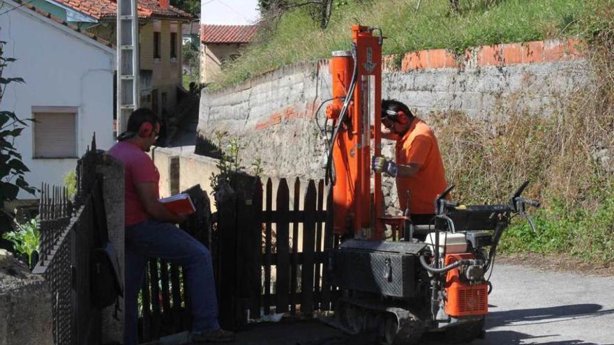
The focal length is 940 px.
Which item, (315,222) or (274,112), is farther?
(274,112)

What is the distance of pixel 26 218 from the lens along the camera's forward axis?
6914 millimetres

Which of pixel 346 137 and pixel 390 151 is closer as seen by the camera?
pixel 346 137

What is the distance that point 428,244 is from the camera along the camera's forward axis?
650 centimetres

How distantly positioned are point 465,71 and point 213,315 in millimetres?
6688

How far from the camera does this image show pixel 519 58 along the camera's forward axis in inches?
467

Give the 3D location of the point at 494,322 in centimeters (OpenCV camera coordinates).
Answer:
(156, 125, 787)

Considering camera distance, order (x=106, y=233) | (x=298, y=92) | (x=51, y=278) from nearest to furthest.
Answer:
(x=51, y=278) < (x=106, y=233) < (x=298, y=92)

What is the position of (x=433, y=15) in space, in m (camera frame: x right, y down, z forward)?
(2.33, -2.89, 17.34)

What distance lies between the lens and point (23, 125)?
7801 mm

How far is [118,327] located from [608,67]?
6393mm

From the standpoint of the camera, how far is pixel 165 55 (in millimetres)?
50312

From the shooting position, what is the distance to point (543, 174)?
1106cm

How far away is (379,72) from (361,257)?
152cm

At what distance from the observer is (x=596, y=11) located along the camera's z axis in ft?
36.1

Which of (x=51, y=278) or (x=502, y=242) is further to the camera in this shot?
(x=502, y=242)

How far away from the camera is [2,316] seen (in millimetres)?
3045

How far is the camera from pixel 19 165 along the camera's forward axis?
7.25m

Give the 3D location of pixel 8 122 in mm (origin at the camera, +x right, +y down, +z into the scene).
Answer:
(-2487, -418, 7844)

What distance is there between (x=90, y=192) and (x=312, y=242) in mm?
2405

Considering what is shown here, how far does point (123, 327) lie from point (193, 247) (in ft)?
2.56

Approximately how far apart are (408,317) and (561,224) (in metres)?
4.32

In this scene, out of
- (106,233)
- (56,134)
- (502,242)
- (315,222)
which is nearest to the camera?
(106,233)
